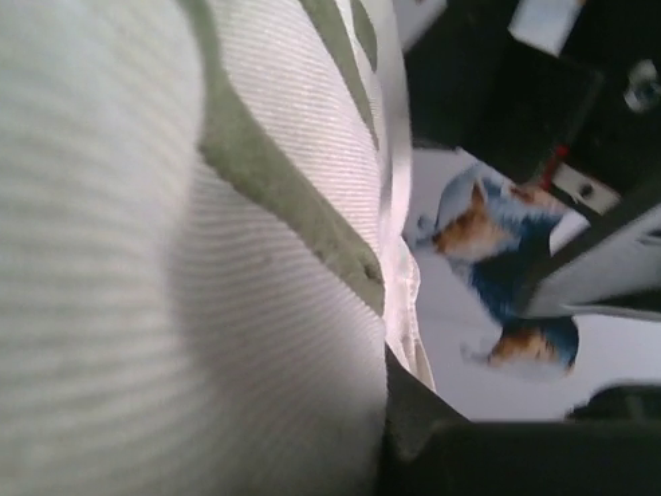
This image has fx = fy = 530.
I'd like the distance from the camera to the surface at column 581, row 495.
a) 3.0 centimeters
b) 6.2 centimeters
a) 3.0 centimeters

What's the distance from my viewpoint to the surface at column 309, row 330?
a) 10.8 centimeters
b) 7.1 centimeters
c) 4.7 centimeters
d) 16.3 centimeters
b) 7.1 centimeters

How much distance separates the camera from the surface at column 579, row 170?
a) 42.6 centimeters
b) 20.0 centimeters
b) 20.0 centimeters

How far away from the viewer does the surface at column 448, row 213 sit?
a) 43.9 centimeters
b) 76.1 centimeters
b) 76.1 centimeters

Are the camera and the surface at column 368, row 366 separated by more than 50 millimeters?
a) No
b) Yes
b) Yes

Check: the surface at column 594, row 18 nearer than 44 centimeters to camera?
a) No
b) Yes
b) Yes

